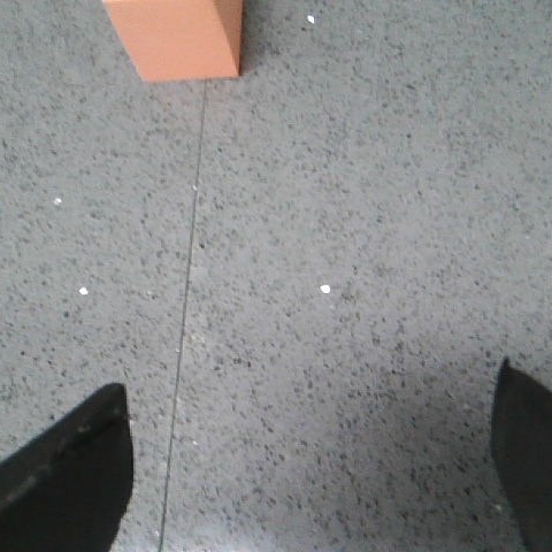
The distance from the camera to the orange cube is 13 inches.
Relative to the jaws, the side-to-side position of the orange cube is 3 inches left.
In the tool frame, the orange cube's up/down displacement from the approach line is 3 inches up.
